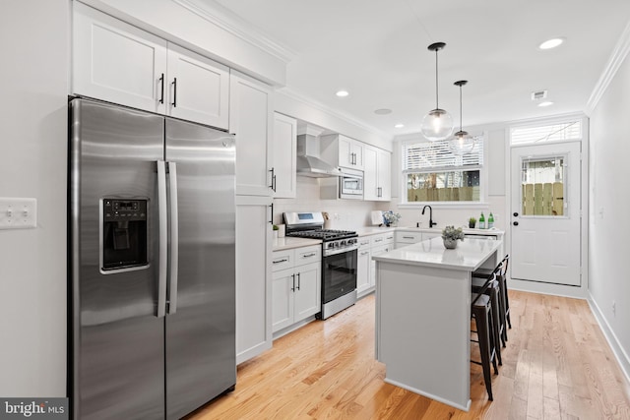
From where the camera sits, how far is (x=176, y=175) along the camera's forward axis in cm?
184

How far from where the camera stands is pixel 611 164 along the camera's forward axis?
3029 millimetres

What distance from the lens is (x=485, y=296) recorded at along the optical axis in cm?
241

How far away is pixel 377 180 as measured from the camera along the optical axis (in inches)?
219

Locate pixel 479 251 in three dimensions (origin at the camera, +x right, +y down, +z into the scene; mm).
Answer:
(1383, 347, 2721)

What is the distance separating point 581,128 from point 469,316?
4.08 meters

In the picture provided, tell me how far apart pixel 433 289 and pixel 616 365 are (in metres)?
1.85

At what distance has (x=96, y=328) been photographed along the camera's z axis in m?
1.52

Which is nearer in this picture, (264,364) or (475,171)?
(264,364)

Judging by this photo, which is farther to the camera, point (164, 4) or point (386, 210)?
point (386, 210)

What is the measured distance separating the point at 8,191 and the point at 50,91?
49 cm

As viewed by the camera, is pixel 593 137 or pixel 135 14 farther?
pixel 593 137

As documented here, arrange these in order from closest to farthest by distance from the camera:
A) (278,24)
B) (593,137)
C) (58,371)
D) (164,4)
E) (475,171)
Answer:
(58,371)
(164,4)
(278,24)
(593,137)
(475,171)

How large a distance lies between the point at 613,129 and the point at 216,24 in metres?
3.55

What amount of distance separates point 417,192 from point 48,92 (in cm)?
543

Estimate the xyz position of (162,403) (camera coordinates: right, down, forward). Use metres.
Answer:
(-0.84, 1.07, 1.79)

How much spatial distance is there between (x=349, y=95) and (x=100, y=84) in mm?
2785

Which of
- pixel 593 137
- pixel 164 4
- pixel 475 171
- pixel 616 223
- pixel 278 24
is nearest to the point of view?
pixel 164 4

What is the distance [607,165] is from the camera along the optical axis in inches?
125

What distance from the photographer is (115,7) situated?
1663 millimetres

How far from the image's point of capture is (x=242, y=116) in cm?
246

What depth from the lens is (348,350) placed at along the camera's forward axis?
2.92 meters

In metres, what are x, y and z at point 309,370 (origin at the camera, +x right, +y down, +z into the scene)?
(-0.04, 1.27, 2.57)
